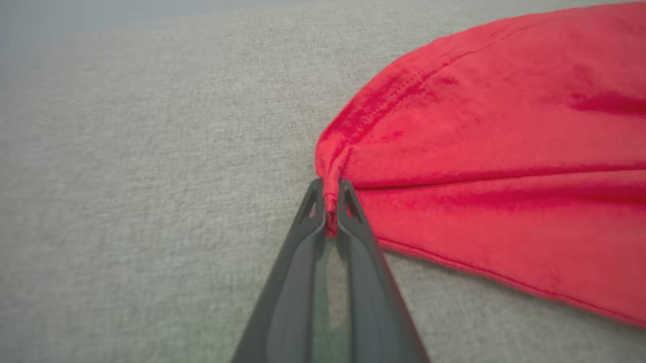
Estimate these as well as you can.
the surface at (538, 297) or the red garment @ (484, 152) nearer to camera The surface at (538, 297)
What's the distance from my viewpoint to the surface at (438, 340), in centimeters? 7.9 cm
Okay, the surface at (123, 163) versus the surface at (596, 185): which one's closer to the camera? The surface at (596, 185)
